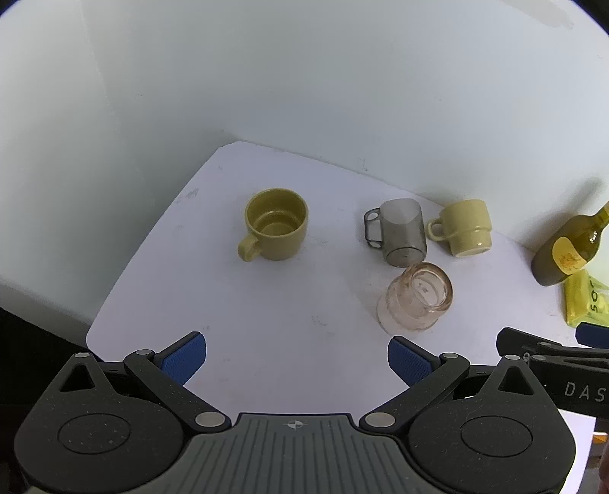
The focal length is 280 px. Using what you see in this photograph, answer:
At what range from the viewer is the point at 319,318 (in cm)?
39.3

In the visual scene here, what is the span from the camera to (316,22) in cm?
30.0

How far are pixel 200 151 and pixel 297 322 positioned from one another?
0.494 metres

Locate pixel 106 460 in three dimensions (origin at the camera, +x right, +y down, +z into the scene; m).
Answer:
(-0.039, 0.040, 0.039)

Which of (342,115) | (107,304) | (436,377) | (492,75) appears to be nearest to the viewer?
(436,377)

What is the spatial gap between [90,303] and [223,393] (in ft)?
2.375

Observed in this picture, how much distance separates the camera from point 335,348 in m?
0.374

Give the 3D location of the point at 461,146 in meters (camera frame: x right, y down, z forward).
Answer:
(0.277, -0.202, 0.386)

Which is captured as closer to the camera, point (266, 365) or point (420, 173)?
point (266, 365)

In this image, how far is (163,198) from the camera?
88.8 centimetres

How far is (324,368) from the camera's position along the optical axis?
36.1 cm

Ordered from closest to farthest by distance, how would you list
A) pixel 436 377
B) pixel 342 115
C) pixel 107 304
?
pixel 436 377
pixel 107 304
pixel 342 115

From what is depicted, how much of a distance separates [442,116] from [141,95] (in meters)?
0.639

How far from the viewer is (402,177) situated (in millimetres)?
493

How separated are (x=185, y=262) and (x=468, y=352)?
18.28 inches

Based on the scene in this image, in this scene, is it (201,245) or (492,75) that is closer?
(492,75)

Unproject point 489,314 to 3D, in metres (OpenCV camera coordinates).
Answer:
(0.326, 0.077, 0.394)

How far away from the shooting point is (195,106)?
515 millimetres

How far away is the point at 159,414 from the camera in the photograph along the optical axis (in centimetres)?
5.8

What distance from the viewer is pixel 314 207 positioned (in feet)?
1.585

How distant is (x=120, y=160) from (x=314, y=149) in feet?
1.911

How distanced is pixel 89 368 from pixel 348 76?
466mm

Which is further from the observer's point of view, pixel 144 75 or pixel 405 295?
pixel 144 75
